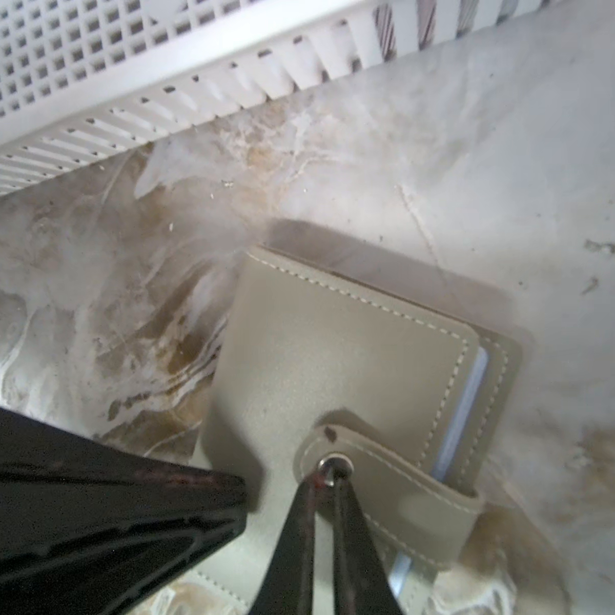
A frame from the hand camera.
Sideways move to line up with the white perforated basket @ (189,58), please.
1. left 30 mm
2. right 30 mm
1
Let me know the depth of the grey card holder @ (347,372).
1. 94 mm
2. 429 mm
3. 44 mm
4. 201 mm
1
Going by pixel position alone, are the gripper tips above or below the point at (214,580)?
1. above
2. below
1
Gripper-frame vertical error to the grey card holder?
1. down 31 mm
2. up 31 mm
2
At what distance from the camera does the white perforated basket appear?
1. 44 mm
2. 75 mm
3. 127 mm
2
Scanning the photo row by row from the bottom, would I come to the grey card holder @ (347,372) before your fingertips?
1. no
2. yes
1
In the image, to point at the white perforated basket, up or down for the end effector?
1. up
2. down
1
